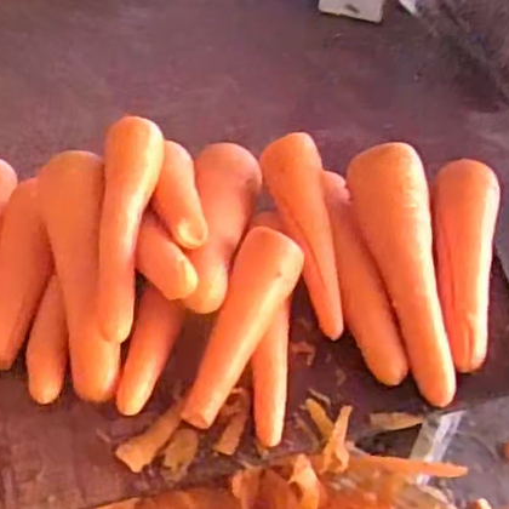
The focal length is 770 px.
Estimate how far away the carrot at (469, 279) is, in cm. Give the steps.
Edge pixels: (466, 158), (466, 373)
Real size ≈ 18.1 cm
Size in pixels = 373 - 158 = 215 px
Distance from the camera = focal length × real size / size in pixels = 770 × 18.1 / 215 = 64.8 cm
